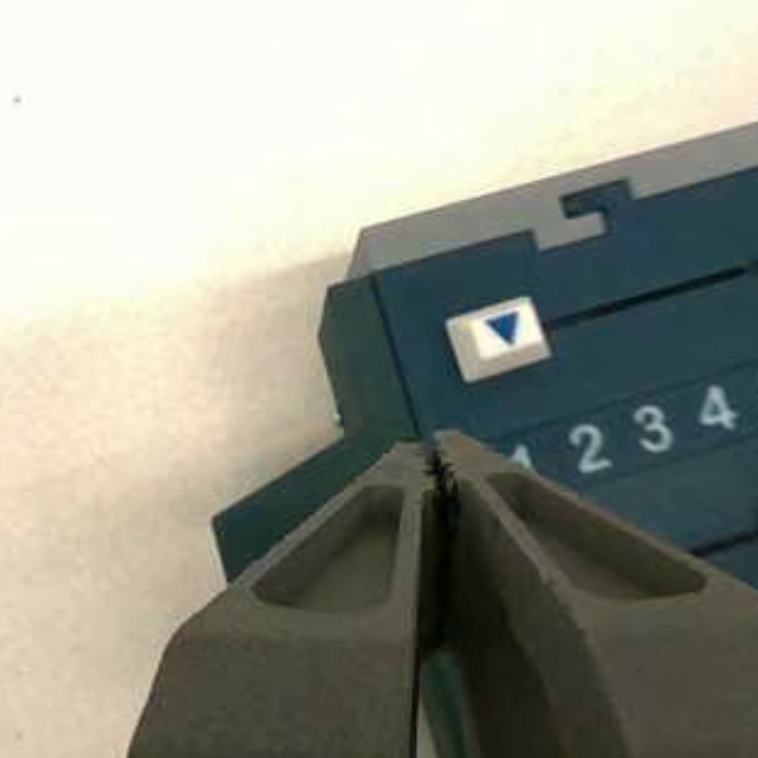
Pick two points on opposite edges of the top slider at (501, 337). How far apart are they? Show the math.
Real size: about 1.9 cm
Opposite edges: (454, 353), (539, 325)
Size in pixels = sqrt((539 - 454)^2 + (353 - 325)^2) = 89 px
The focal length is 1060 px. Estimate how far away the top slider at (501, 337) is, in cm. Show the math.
Distance = focal length * real size / size in pixels = 1060 * 1.9 / 89 = 22.6 cm
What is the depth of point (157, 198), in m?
0.32
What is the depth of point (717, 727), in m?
0.07
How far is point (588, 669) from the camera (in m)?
0.08
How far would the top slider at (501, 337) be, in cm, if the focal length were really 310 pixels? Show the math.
Distance = focal length * real size / size in pixels = 310 * 1.9 / 89 = 6.6 cm
